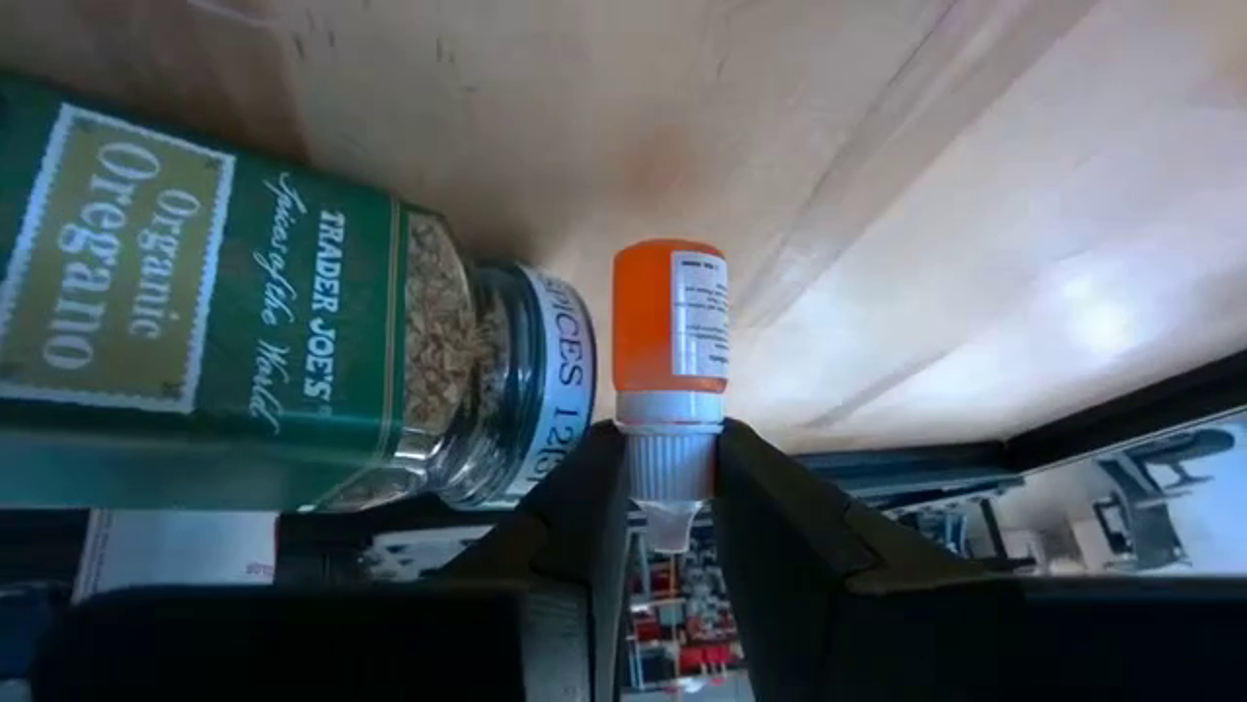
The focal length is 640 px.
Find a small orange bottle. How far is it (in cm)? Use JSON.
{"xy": [669, 371], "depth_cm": 9.8}
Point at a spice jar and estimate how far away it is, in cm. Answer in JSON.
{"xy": [499, 369], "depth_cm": 9.8}
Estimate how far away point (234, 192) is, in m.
0.078
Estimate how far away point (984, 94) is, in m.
0.097
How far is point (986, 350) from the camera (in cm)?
20.1
